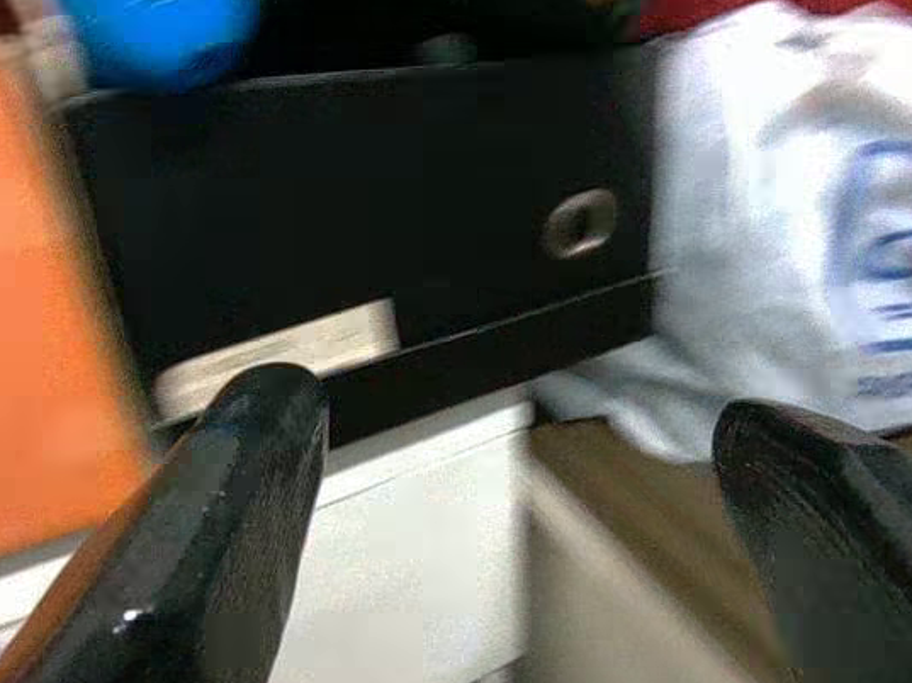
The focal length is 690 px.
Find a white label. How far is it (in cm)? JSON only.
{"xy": [359, 335], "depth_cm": 27.8}
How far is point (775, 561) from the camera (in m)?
0.085
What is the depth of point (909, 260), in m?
0.336
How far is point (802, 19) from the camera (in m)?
0.346
